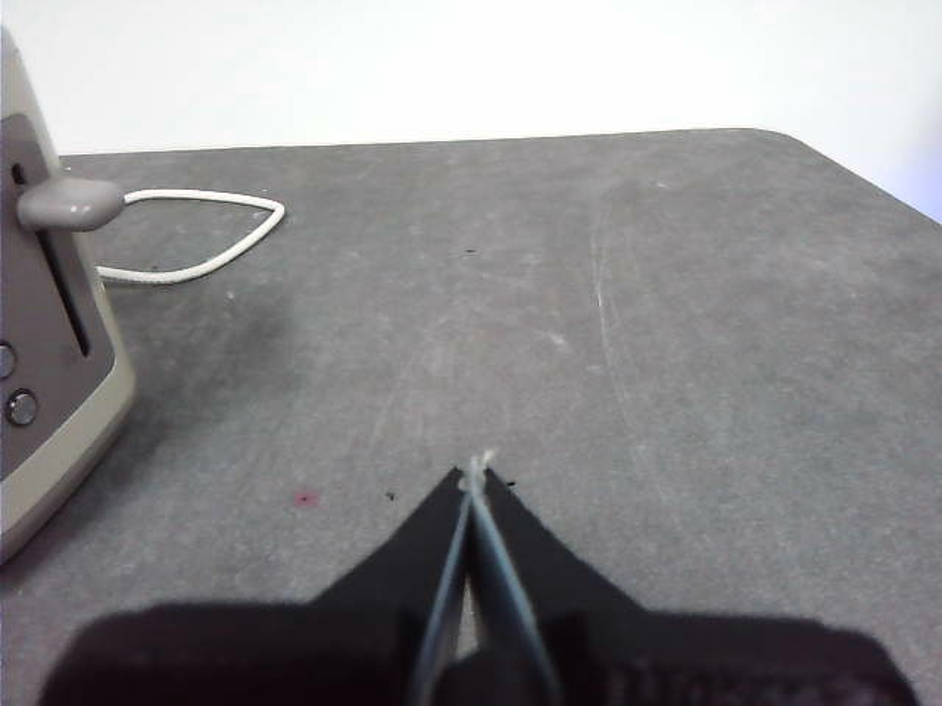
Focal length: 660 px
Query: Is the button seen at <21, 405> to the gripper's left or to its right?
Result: left
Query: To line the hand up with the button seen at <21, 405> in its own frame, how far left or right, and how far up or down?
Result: 16.5 cm left / 3.2 cm down
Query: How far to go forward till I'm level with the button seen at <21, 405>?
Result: 10.1 cm
